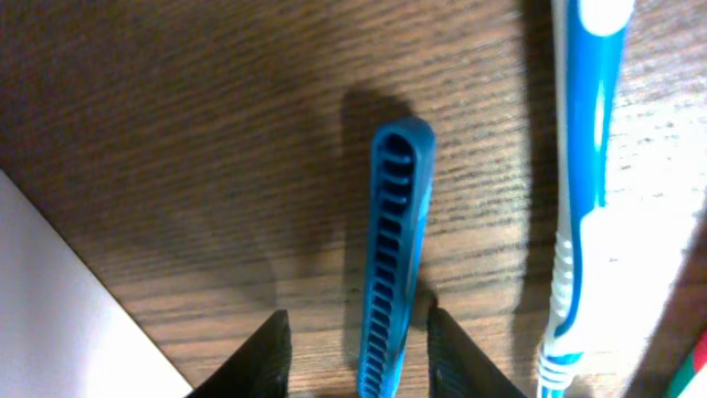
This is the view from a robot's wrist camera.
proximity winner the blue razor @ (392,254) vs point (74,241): blue razor @ (392,254)
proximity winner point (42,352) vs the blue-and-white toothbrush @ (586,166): blue-and-white toothbrush @ (586,166)
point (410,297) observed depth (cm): 8.9
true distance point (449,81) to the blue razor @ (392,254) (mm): 38
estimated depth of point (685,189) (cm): 7.3
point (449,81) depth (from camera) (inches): 2.8
